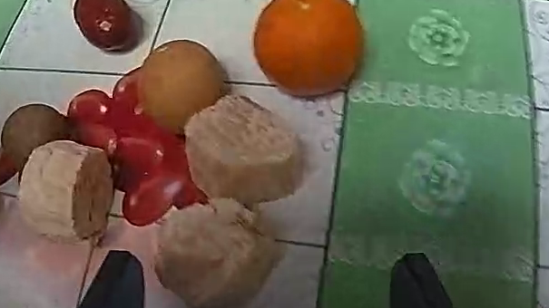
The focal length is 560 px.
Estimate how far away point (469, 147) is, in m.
0.155
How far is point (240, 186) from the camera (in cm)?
14.9
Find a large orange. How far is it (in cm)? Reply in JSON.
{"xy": [307, 30], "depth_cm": 15.2}
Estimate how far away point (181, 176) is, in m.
0.165
